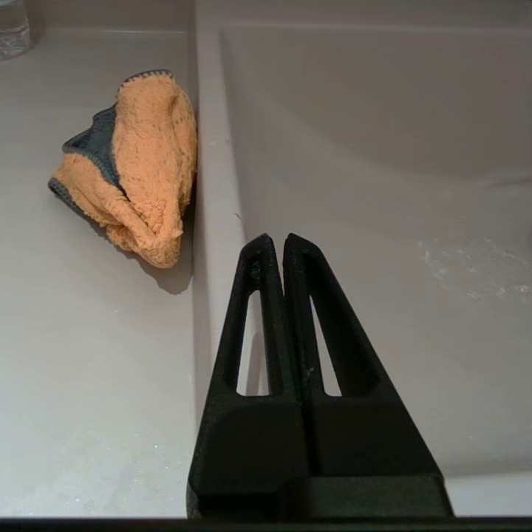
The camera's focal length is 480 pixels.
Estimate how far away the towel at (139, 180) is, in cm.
23.8
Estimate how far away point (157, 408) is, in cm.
20.5
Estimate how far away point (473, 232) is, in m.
0.36
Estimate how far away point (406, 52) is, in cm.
37.2
